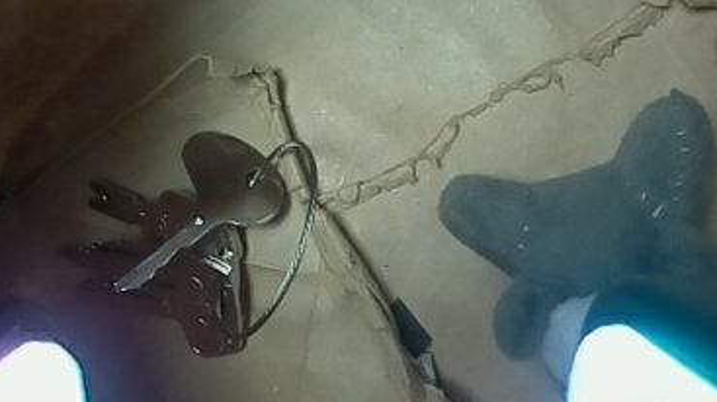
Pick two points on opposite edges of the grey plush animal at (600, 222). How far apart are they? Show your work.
Actual span: about 4.7 cm
Edge pixels: (497, 265), (712, 176)
Span in pixels = sqrt((712 - 497)^2 + (265 - 176)^2) = 233 px
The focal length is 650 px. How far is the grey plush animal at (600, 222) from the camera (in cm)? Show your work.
Distance from the camera = focal length * actual span / span in pixels = 650 * 4.7 / 233 = 13.1 cm
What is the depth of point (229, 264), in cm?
17.8
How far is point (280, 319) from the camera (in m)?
0.17
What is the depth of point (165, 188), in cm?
18.6
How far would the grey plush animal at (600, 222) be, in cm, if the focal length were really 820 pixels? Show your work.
Distance from the camera = focal length * actual span / span in pixels = 820 * 4.7 / 233 = 16.5 cm
